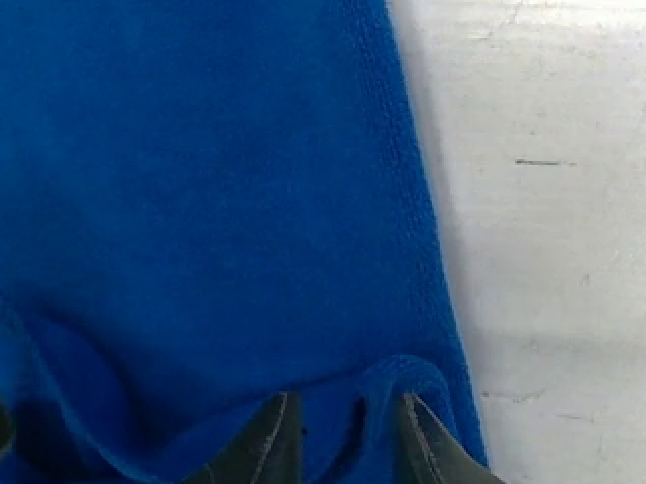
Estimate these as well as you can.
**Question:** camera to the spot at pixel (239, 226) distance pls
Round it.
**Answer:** around 8 in

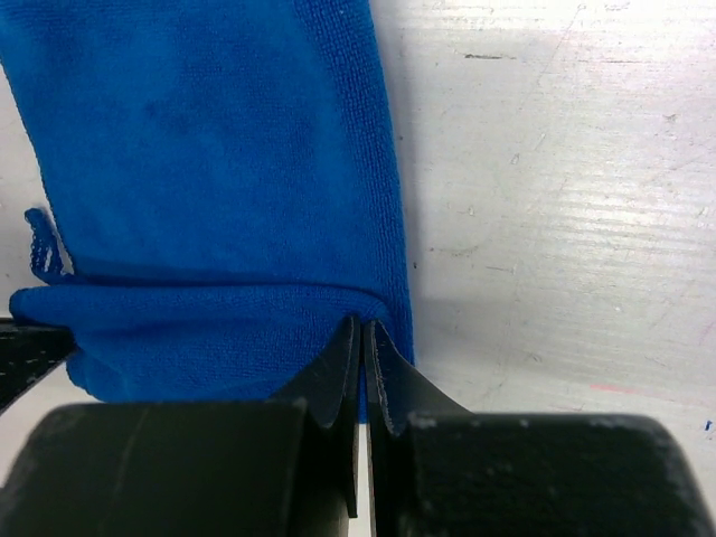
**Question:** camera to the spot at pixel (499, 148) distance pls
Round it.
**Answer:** around 5 in

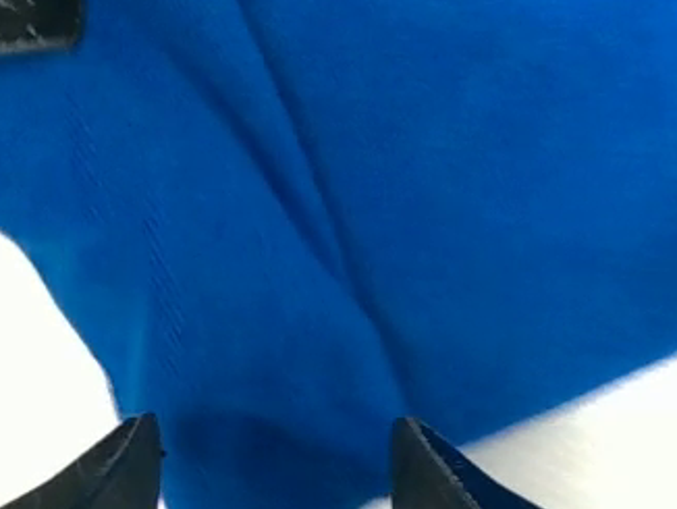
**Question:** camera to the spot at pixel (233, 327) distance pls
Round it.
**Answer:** around 7 in

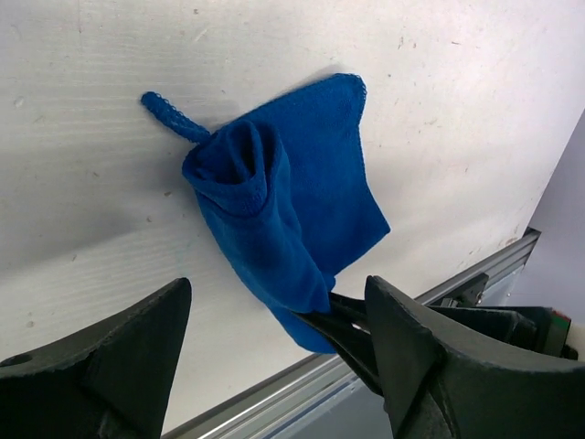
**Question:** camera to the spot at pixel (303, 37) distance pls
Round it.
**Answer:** around 7 in

